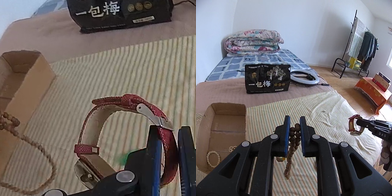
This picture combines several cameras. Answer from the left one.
distance camera the point at (128, 76)
Roughly is fine. Say it as you would aloud.
Thirty-nine centimetres.
distance camera the point at (24, 177)
Roughly is fine. Say it as you would aloud.
Thirty-five centimetres.
distance camera the point at (8, 138)
Roughly is fine. Say it as you would aloud.
Thirty-nine centimetres.
distance camera the point at (68, 67)
Roughly is fine. Say it as you would aloud.
Forty-nine centimetres.
distance camera the point at (107, 147)
Roughly is fine. Say it as you would aloud.
Thirty-two centimetres.
distance camera the point at (154, 51)
Roughly is fine. Say it as you would aloud.
Forty centimetres.
Compute the depth of the point at (23, 89) in camera coordinates. Roughly is fine. Say it as you would aloud.
Forty-one centimetres.
